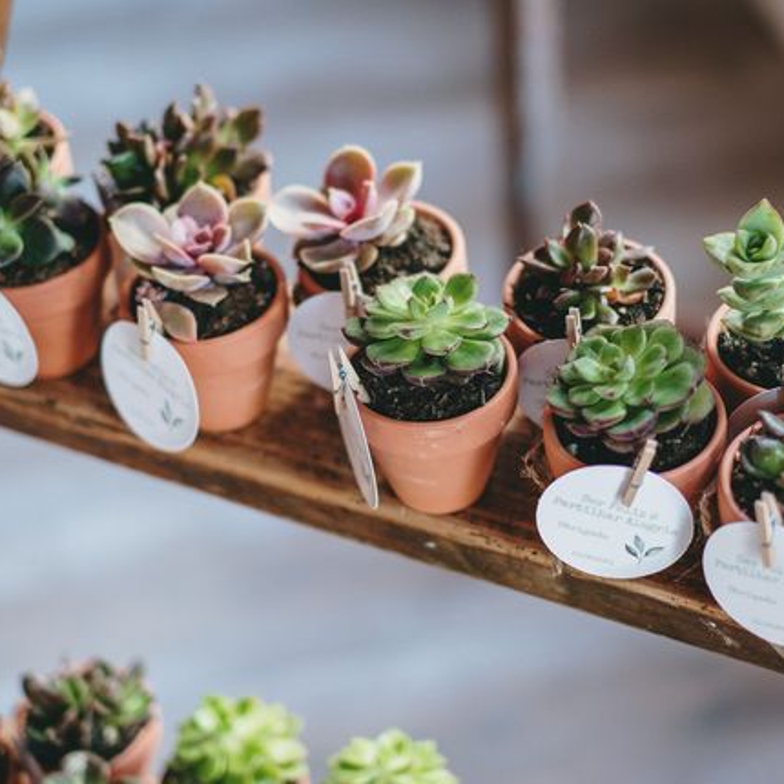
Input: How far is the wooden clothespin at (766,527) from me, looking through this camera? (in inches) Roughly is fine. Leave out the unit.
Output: 26
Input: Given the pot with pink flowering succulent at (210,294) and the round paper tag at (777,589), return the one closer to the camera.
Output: round paper tag
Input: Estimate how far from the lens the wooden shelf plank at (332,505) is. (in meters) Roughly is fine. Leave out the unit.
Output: 0.77
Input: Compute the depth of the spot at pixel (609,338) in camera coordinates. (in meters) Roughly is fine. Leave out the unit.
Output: 0.70
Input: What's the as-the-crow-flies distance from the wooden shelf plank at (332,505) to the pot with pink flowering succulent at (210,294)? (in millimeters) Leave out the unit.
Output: 86
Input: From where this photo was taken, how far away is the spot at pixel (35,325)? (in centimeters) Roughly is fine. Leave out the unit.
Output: 81
